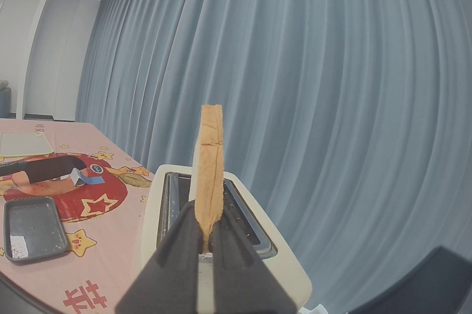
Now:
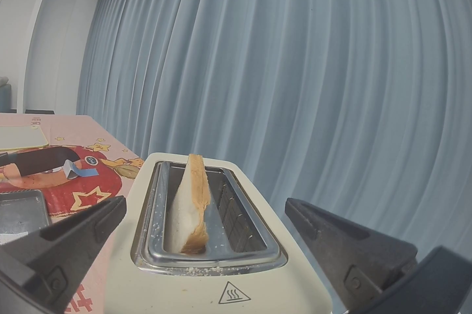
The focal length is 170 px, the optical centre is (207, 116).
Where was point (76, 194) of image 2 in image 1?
[84, 201]
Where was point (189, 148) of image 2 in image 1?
[188, 155]
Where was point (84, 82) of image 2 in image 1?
[84, 88]
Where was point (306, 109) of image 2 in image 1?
[302, 119]
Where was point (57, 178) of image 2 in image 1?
[65, 186]
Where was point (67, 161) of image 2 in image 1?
[74, 169]
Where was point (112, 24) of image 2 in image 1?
[113, 32]
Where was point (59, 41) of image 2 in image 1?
[59, 47]
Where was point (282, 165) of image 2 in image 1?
[279, 173]
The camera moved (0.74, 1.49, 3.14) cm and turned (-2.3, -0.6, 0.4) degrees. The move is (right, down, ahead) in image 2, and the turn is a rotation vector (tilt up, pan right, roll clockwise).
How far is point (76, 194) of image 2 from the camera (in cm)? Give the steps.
Same point in image 1: (84, 201)
Lens distortion: too large to triangulate
Estimated depth ≈ 28.4 cm
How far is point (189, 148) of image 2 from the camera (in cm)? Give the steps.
Same point in image 1: (188, 155)
Lens distortion: small
Without the rotation = (188, 155) rotated by (2.3, 0.6, -0.4) degrees = (190, 148)
Disparity in x = 190 − 189 = 1 px, too small to triangulate
Estimated depth ≈ 113.5 cm
